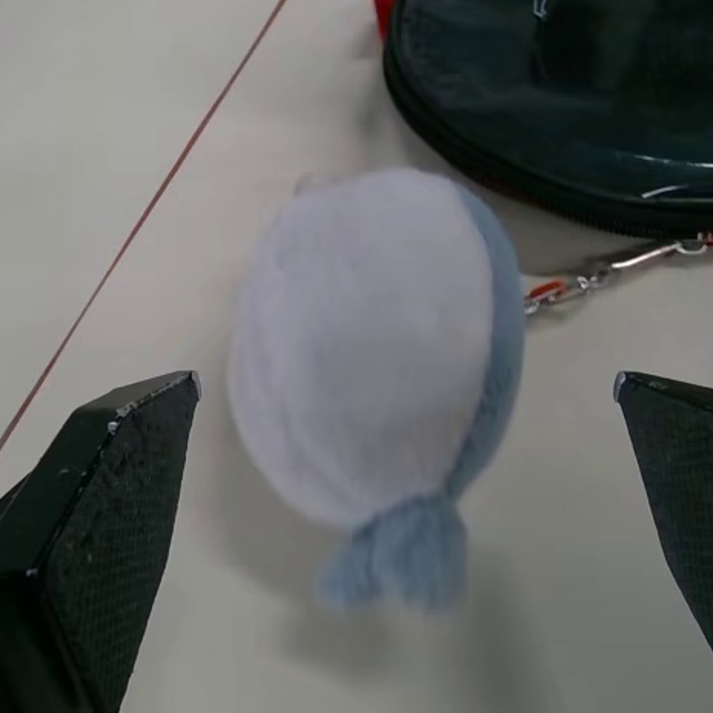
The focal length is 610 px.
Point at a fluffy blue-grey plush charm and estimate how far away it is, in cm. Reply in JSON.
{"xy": [377, 352], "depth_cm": 11.8}
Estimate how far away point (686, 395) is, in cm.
8.2
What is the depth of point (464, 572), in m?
0.13
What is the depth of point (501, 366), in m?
0.12
